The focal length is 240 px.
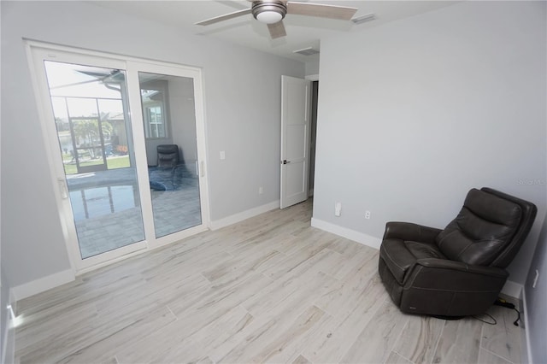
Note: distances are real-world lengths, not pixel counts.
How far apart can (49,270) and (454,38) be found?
14.9 feet

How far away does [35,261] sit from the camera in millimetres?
2318

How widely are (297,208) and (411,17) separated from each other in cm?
323

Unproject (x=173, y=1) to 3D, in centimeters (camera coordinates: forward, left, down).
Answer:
(223, 91, -165)

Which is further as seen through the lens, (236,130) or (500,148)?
(236,130)

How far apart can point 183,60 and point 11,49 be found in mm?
1501

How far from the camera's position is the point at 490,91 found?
2.25 m

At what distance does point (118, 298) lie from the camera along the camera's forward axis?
230 centimetres

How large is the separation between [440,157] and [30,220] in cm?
407

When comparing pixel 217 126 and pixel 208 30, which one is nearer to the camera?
pixel 208 30

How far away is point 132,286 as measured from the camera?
2.47 metres

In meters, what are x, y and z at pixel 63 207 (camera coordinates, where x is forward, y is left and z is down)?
(2.47, 2.12, 0.25)

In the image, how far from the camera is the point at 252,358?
5.70 ft

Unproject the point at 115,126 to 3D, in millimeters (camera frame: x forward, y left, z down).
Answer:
(2748, 1772, -619)

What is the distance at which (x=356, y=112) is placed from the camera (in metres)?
3.11

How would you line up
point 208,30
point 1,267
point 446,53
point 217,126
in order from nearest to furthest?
point 1,267, point 446,53, point 208,30, point 217,126

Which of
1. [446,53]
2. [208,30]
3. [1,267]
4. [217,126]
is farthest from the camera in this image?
[217,126]

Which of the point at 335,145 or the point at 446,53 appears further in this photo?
the point at 335,145

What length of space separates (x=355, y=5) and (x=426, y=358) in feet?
9.72

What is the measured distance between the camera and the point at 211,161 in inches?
140

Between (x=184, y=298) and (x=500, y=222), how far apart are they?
278 centimetres

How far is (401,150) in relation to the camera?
2.84m

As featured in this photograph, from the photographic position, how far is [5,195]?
2.10m
